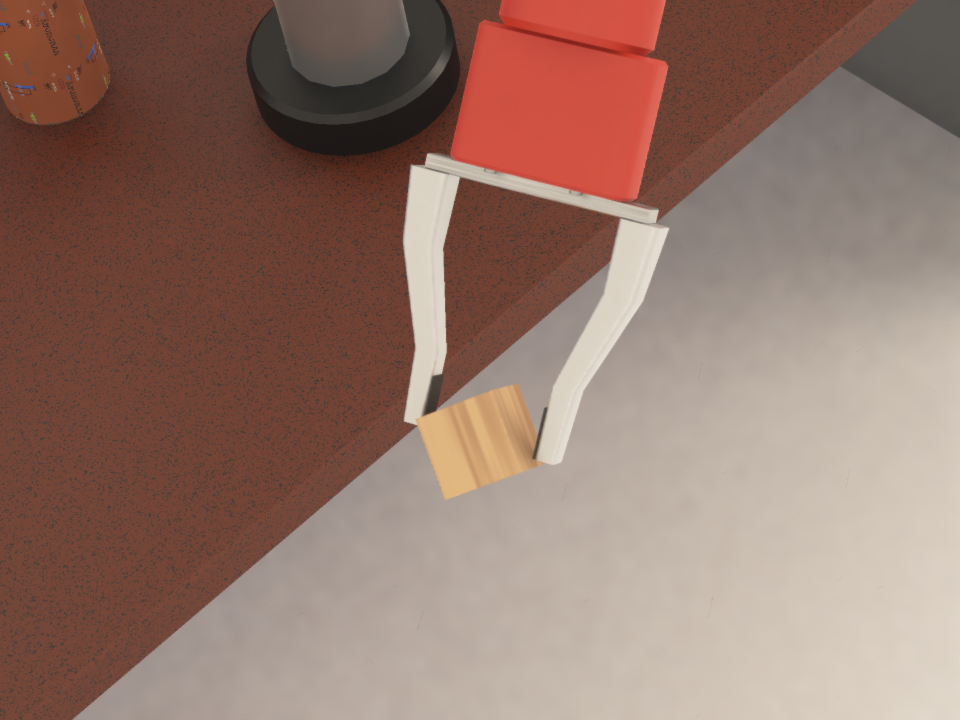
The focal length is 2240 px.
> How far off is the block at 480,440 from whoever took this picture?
around 0.832 metres
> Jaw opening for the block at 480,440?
around 0.042 metres
